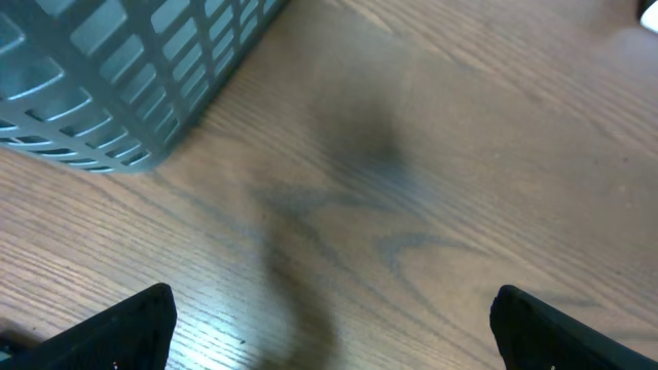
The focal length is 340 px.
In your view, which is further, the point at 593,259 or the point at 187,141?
the point at 593,259

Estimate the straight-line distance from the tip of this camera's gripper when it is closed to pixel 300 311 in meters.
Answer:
0.185

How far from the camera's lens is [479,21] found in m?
0.379

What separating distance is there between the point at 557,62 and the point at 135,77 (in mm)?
427

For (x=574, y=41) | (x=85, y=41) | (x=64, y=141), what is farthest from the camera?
(x=574, y=41)

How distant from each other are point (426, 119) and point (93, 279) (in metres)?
0.317

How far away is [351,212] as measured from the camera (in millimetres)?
295

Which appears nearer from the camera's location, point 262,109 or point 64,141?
point 64,141

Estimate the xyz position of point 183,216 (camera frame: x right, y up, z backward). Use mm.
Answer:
(-121, -25, -272)

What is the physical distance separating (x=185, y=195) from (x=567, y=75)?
1.393ft

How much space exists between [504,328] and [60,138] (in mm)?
203

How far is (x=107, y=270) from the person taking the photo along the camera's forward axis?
0.253 m

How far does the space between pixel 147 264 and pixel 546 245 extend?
353 mm

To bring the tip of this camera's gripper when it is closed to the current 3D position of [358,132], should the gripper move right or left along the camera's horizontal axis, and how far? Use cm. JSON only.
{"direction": "right", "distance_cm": 2.6}

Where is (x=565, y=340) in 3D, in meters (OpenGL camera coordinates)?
(0.048, -0.032, -0.067)

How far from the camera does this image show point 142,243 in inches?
10.31

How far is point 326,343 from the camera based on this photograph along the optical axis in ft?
0.862

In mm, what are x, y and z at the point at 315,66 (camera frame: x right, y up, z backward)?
(-17, 118, -329)

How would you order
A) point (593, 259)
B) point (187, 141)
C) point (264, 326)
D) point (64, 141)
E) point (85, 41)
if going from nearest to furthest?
point (85, 41) → point (64, 141) → point (264, 326) → point (187, 141) → point (593, 259)

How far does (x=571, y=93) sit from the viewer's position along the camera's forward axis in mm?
371

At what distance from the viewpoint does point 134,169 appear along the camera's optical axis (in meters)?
0.250

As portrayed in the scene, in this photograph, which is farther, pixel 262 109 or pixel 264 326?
pixel 262 109

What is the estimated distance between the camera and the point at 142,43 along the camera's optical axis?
15.8 centimetres

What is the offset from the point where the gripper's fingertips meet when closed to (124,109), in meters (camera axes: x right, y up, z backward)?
(-0.110, 0.074, -0.082)

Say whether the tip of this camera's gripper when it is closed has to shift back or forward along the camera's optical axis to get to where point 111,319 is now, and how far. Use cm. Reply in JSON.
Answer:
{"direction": "back", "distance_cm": 2.3}

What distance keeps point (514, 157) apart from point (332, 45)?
0.711 feet

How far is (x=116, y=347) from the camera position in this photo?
0.074 metres
